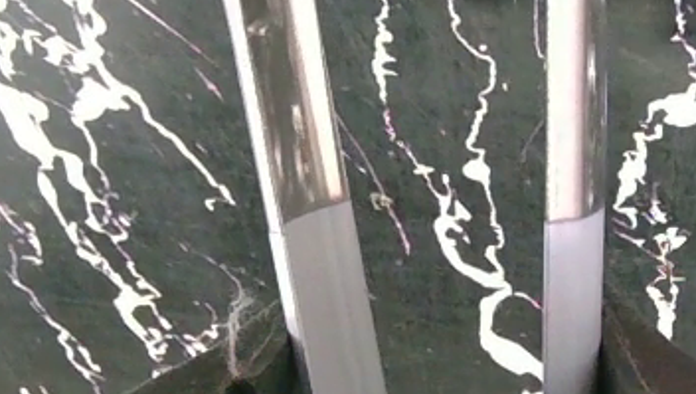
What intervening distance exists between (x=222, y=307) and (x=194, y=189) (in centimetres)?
5.1

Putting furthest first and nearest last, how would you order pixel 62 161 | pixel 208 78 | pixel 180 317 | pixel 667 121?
pixel 180 317, pixel 62 161, pixel 208 78, pixel 667 121

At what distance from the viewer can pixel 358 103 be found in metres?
0.23

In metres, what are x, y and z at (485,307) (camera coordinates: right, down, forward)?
(0.042, 0.033, 0.254)

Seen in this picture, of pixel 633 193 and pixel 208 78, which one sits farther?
pixel 208 78

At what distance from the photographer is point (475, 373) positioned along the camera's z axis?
0.899ft

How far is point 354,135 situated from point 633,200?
0.08 metres

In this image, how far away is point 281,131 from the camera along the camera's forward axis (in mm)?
109

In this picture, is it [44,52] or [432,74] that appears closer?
[432,74]

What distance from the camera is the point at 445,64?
0.683 feet

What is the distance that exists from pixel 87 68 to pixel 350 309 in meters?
0.17

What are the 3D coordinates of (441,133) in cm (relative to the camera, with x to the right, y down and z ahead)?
(2.5, -1.6, 22.1)

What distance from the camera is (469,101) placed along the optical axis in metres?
0.21

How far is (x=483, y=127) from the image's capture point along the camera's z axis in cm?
21.5

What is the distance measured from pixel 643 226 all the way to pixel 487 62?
0.06m

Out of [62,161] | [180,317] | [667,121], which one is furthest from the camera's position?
[180,317]

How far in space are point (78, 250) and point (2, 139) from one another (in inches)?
1.78

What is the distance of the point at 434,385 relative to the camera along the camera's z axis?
0.936 ft

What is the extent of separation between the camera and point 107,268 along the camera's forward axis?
310 mm

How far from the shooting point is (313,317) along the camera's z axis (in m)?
0.11

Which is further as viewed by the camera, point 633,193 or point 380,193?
point 380,193

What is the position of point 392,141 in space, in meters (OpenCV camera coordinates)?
(0.013, -0.015, 0.229)

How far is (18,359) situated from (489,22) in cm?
25.9
